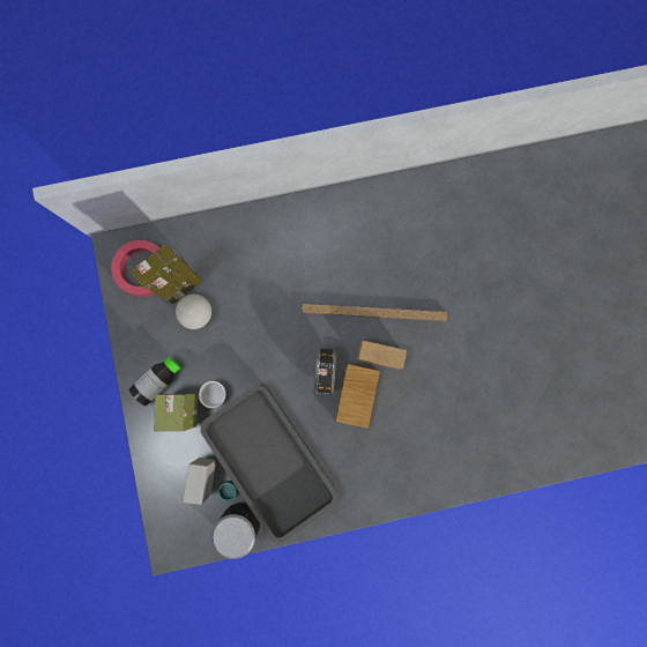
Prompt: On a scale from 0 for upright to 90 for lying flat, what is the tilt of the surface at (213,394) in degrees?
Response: about 89 degrees

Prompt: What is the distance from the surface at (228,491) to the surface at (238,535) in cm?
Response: about 12.4 cm

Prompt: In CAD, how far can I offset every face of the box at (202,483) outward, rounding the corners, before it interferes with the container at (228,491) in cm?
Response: about 1.7 cm

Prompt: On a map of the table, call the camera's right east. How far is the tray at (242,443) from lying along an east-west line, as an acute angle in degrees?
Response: about 55 degrees

